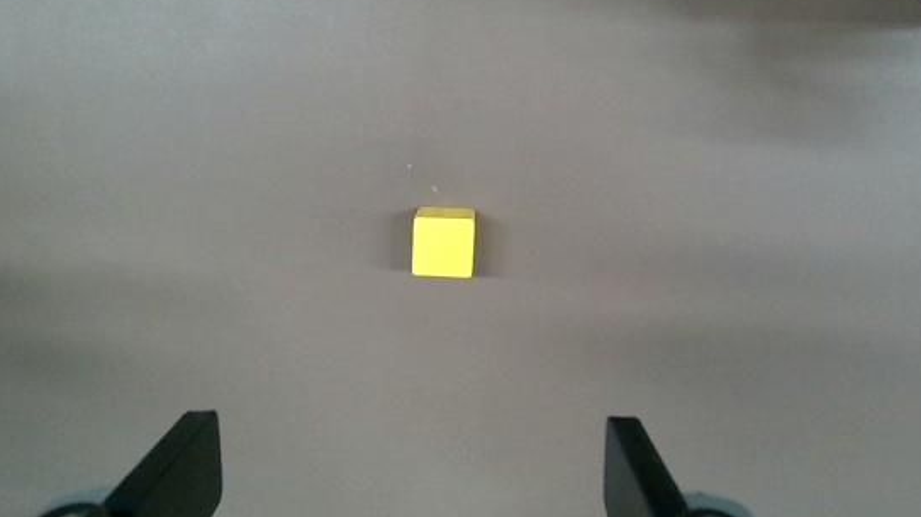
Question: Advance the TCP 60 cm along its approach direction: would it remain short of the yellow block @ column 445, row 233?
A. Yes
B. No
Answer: B

